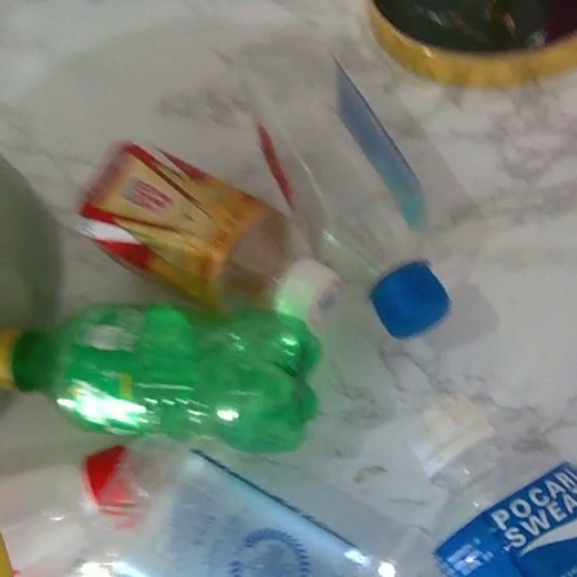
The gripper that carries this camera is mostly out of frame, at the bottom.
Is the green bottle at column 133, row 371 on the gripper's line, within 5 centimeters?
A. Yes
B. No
B.

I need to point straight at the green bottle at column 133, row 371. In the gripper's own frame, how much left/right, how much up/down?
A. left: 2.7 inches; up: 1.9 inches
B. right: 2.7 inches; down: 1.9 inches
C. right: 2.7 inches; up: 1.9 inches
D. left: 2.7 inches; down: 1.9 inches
D.

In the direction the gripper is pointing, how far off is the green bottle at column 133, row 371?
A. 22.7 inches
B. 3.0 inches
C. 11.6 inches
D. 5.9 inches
D.

